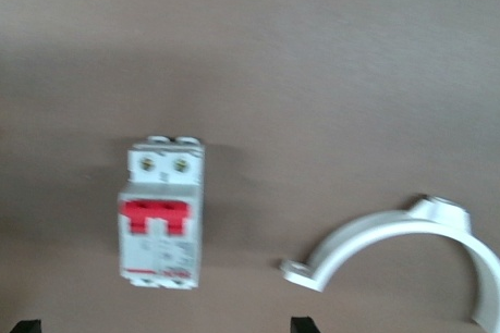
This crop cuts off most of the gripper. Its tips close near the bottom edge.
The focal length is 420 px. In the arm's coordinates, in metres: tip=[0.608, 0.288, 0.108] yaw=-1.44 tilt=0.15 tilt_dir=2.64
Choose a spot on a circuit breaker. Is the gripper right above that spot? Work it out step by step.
Circuit breaker: at (161, 200)
Spot straight below the gripper: (179, 272)
Offset right in the picture ≈ -0.007 m
Offset up in the picture ≈ 0.037 m
Picture right, in the arm's axes = (cos(yaw), sin(yaw)) = (cos(-1.44), sin(-1.44)) = (0.130, -0.991)
Picture up, in the arm's axes = (-sin(yaw), cos(yaw)) = (0.991, 0.130)
Move = offset right × picture right + offset up × picture up = -0.007 × (0.130, -0.991) + 0.037 × (0.991, 0.130) = (0.036, 0.012) m
Target = tip + move = (0.608, 0.288) + (0.036, 0.012) = (0.644, 0.300) m
Distance to move = √(0.036² + 0.012²) = 0.038 m
Lined up (within 0.02 m)? 0.038 ≥ 0.02, so no
